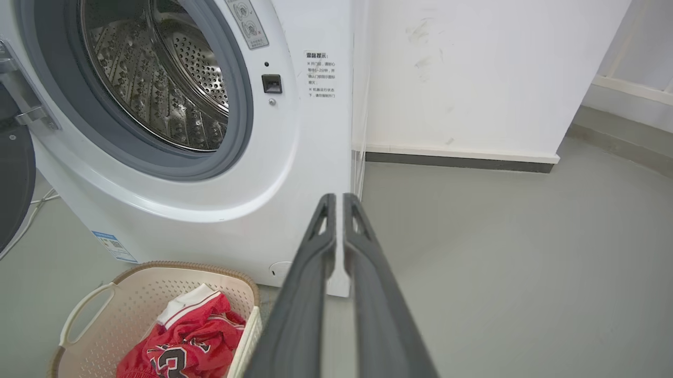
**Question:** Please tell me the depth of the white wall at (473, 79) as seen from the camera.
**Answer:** I'd estimate 775 millimetres.

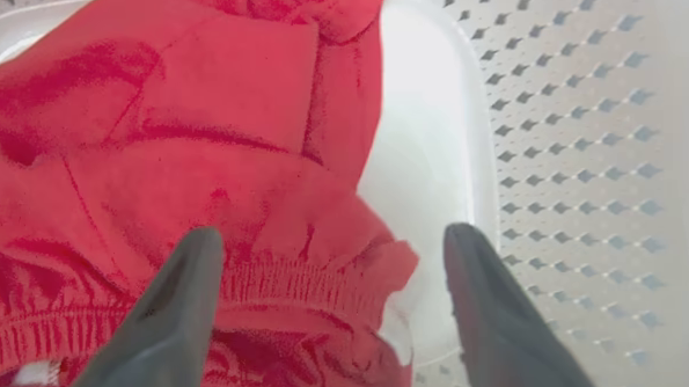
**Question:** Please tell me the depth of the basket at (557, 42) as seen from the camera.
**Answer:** I'd estimate 246 millimetres.

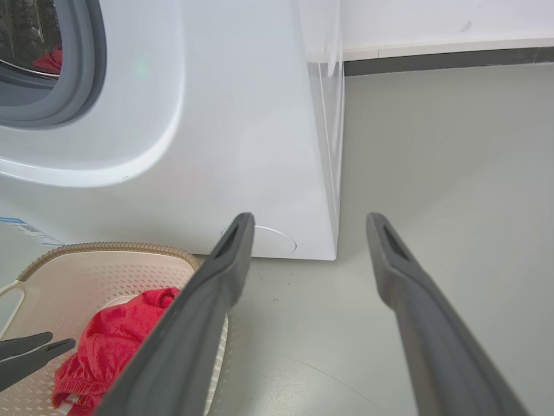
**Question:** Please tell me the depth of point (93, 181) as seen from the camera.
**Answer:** I'd estimate 375 millimetres.

